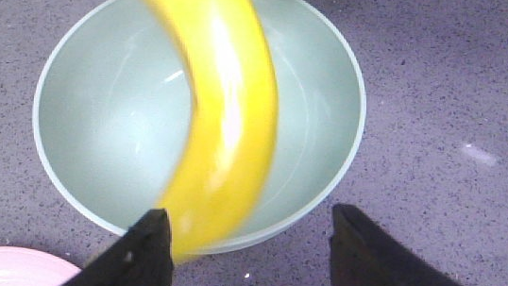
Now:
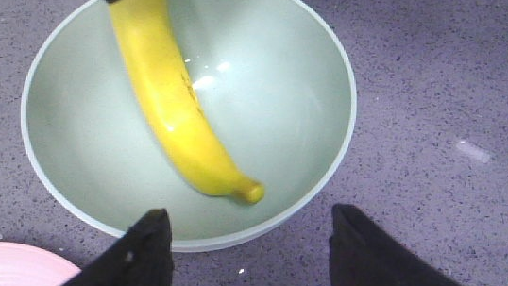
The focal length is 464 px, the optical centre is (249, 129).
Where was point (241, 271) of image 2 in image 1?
[246, 275]
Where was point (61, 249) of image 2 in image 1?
[68, 254]
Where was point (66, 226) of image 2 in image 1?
[73, 230]
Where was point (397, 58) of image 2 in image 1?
[402, 62]
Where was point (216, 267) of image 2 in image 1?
[222, 272]
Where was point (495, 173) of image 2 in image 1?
[501, 177]
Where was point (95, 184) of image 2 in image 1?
[102, 189]
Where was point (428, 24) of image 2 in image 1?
[432, 27]
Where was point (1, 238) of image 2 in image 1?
[8, 243]
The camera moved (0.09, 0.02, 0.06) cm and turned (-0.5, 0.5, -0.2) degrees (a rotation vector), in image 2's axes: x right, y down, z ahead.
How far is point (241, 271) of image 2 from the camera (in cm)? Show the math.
In image 1: (246, 275)
Lens distortion: small
Without the rotation = (246, 275) rotated by (0.5, -0.5, 0.2) degrees = (241, 271)
Parallax in x = 241 - 241 = 0 px, too small to triangulate
Estimated depth ≈ 31.5 cm
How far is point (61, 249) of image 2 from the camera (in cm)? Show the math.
In image 1: (68, 254)
Lens distortion: small
Without the rotation = (68, 254) rotated by (0.5, -0.5, 0.2) degrees = (63, 249)
Parallax in x = 63 - 61 = 2 px, too small to triangulate
Estimated depth ≈ 31.6 cm
